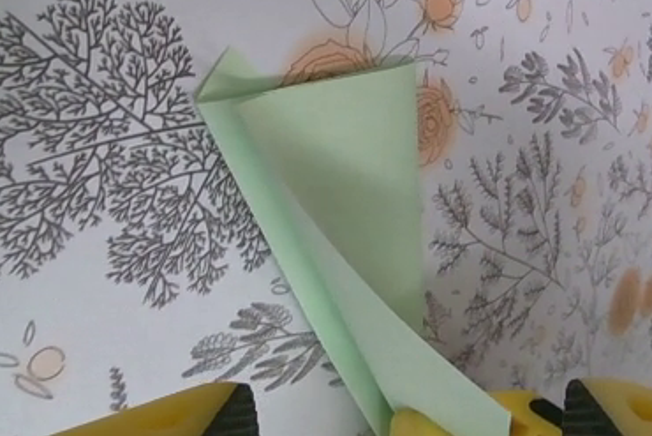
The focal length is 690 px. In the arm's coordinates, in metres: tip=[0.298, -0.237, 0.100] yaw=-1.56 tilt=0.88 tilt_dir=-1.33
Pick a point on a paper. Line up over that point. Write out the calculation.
Paper: pixel (339, 175)
Spot straight below the gripper: (105, 252)
Error right in the picture ~ 0.067 m
Error up in the picture ~ 0.001 m
Picture right, in the arm's axes = (cos(yaw), sin(yaw)) = (cos(-1.56), sin(-1.56)) = (0.011, -1.000)
Picture up, in the arm's axes = (-sin(yaw), cos(yaw)) = (1.000, 0.011)
Move = error right * picture right + error up * picture up = 0.067 * (0.011, -1.000) + 0.001 * (1.000, 0.011) = (0.002, -0.067) m
Target = tip + move = (0.298, -0.237) + (0.002, -0.067) = (0.300, -0.304) m
Distance to move = sqrt(0.002**2 + (-0.067)**2) = 0.067 m
Lined up before moving (within 0.02 m)? 0.067 >= 0.02, so no
